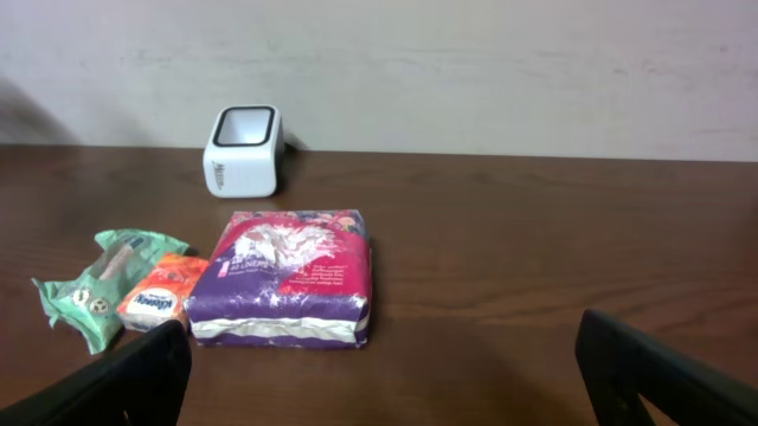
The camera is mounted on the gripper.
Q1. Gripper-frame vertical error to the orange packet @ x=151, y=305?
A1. Down by 4.4 inches

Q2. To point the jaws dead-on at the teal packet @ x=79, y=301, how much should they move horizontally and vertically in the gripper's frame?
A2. Left by 8.8 inches, down by 4.3 inches

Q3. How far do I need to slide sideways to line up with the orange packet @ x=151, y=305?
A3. Left by 6.7 inches

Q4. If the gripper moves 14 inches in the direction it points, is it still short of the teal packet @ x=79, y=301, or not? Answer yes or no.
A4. No

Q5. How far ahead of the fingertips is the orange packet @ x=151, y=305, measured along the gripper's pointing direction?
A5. 6.2 inches

